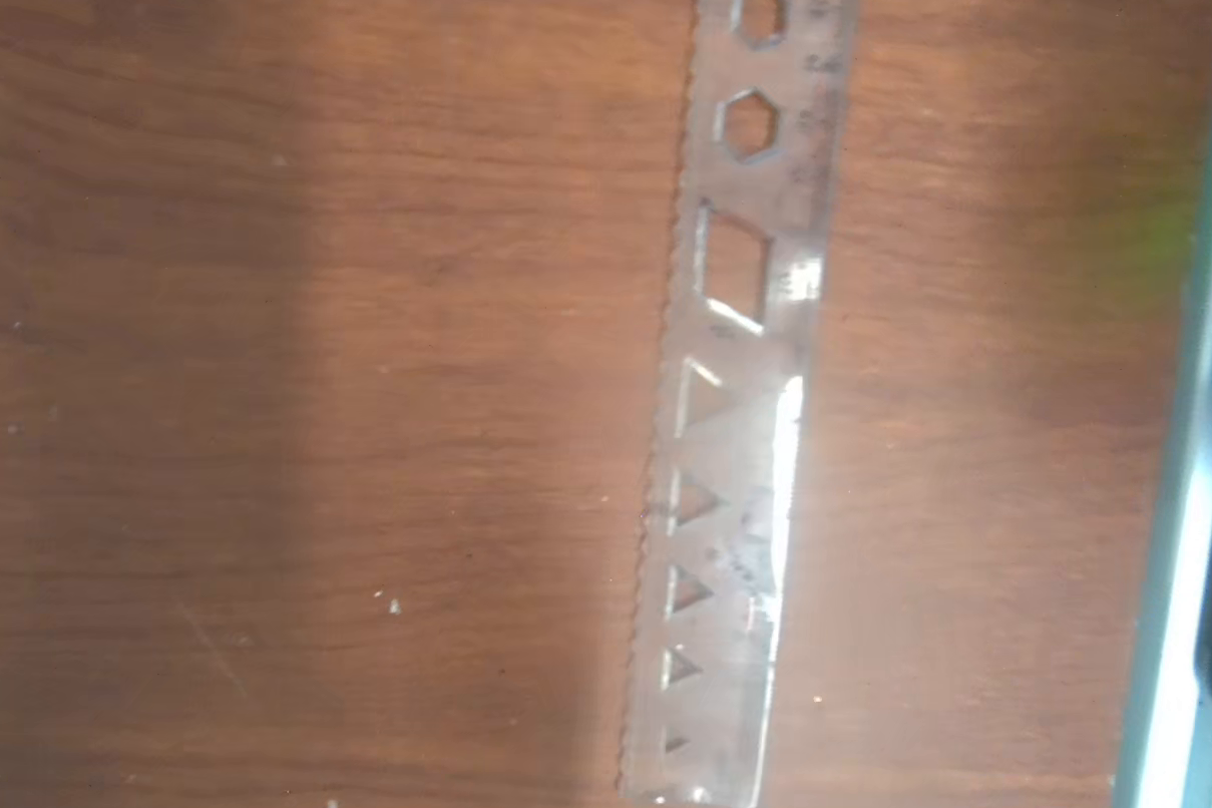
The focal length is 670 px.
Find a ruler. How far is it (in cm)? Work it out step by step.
Pixel: (733, 395)
Edges: (664, 329), (813, 344)
Apparent span = √((813 - 664)² + (344 - 329)²) = 150 px
Actual span ≈ 3.2 cm
Depth = focal length × actual span / apparent span = 670 × 3.2 / 150 = 14.3 cm
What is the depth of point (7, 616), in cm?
14.8
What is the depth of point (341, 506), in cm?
14.6
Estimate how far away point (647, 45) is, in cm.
13.6
